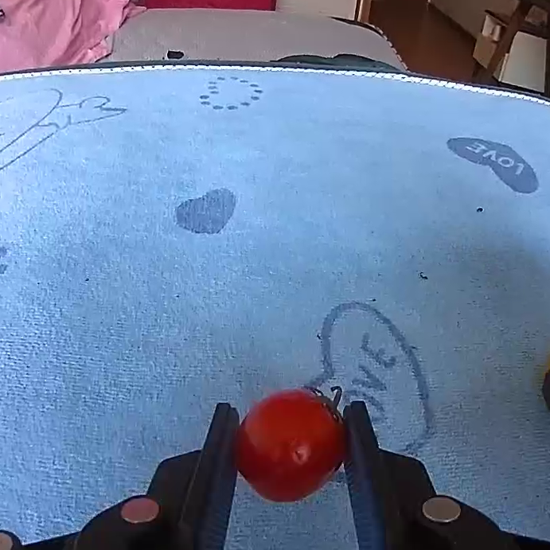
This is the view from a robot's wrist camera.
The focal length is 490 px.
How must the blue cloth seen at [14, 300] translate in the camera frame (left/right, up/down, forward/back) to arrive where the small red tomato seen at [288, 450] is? 12.0 centimetres to the right / 3.2 centimetres down / 8.5 centimetres back
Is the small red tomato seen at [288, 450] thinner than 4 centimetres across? yes
